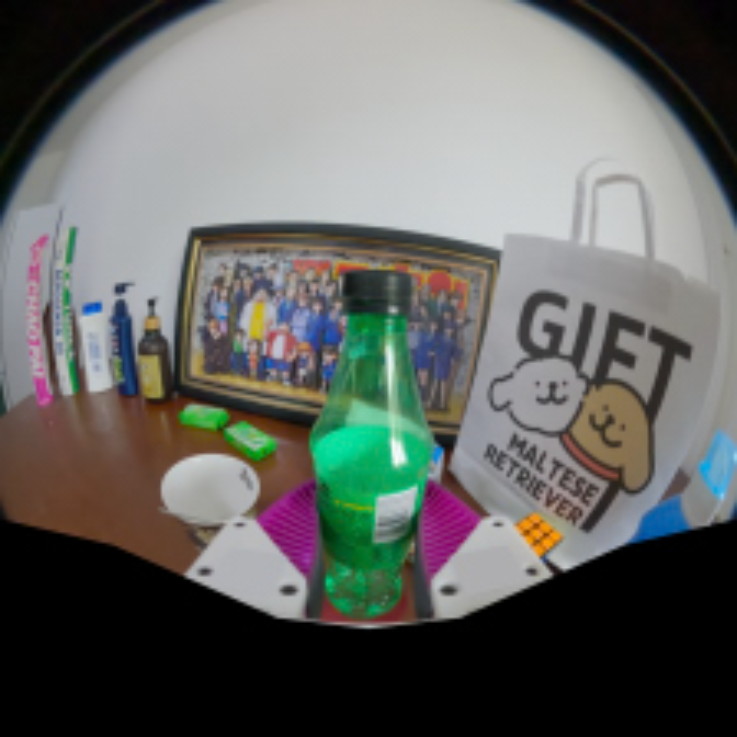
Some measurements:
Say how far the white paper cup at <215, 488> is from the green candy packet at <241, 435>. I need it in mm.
166 millimetres
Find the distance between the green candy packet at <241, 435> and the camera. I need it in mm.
402 millimetres
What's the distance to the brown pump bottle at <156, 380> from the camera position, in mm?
449 millimetres
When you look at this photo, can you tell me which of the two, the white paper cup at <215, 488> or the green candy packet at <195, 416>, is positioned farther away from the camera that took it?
The green candy packet
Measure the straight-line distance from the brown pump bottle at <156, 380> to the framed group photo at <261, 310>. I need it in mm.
259 millimetres
